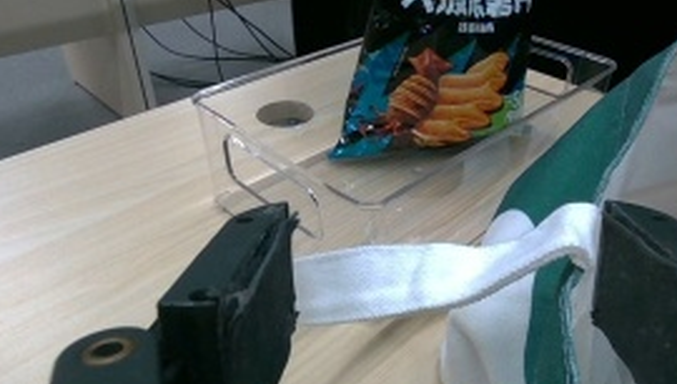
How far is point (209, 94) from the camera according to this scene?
13.21 inches

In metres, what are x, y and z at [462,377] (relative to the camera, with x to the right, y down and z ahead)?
(0.048, 0.072, 0.204)

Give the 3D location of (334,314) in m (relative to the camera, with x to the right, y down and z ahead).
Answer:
(-0.001, 0.033, 0.148)

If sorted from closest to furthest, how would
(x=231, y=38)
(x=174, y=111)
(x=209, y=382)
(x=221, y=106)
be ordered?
(x=209, y=382)
(x=221, y=106)
(x=174, y=111)
(x=231, y=38)

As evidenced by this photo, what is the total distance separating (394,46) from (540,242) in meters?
0.244

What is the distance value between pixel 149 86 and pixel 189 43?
1.898 ft

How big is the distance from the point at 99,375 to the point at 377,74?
314 mm

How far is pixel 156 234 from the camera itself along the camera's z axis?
352mm

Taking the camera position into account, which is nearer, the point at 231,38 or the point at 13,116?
the point at 13,116

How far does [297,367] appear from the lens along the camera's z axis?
26.6cm

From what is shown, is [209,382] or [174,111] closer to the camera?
[209,382]

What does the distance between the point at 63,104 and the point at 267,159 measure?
1907 millimetres

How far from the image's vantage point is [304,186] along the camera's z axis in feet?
0.877

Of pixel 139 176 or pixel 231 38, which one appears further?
pixel 231 38

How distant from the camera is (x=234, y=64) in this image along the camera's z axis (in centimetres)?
213.7

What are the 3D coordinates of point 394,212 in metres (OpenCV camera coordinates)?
(0.027, 0.010, 0.259)

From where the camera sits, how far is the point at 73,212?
0.373 metres

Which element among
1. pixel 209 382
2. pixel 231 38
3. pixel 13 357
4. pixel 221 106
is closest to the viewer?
pixel 209 382

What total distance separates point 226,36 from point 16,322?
6.431 feet

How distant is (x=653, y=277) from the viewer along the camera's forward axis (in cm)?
7.8

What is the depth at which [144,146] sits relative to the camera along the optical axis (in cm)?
43.9

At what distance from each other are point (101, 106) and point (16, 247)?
1729 millimetres

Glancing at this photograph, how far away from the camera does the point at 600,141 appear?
0.186m
